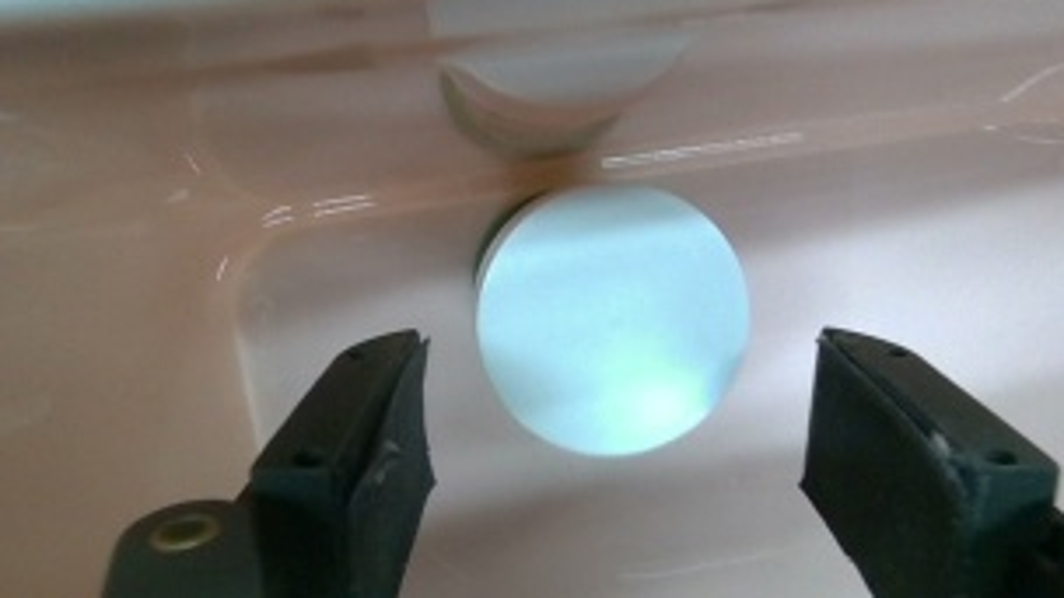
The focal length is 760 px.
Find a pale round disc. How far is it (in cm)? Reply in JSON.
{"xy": [610, 319], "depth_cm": 10.8}
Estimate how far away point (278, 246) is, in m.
0.154
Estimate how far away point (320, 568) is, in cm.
7.2
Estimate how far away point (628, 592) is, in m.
0.176
